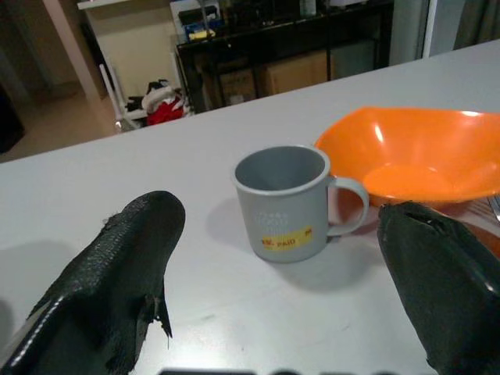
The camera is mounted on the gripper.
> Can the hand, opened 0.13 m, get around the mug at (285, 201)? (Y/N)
Y
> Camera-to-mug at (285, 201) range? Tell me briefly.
0.239 m.
